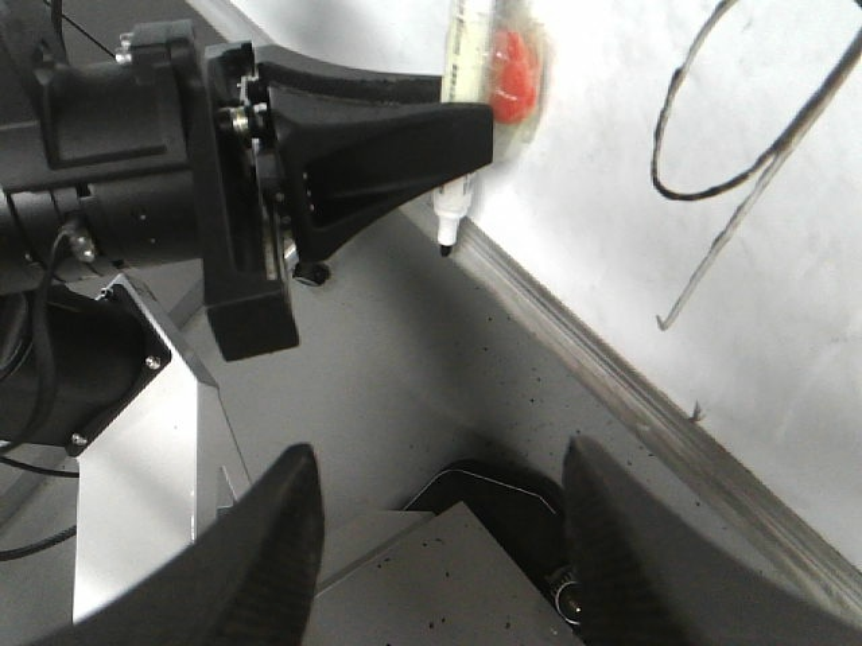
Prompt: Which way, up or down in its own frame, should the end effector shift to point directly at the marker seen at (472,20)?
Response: To aim directly at the marker seen at (472,20), the end effector must shift, in its own frame, up.

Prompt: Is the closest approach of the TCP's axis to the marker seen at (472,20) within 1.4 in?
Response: no

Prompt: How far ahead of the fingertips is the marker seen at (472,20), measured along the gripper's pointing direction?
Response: In the pointing direction, the distance still to close between the jaws and the marker seen at (472,20) is 12.8 cm.

